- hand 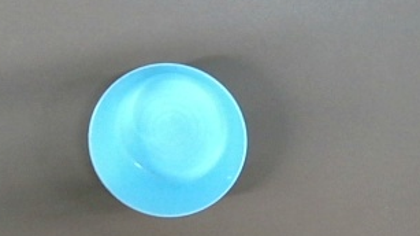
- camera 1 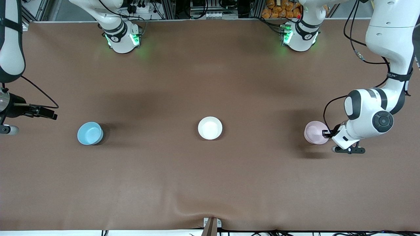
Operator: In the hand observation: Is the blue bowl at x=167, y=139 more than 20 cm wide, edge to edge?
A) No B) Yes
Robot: A) No
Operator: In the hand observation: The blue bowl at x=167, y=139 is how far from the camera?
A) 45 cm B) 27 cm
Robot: A) 45 cm
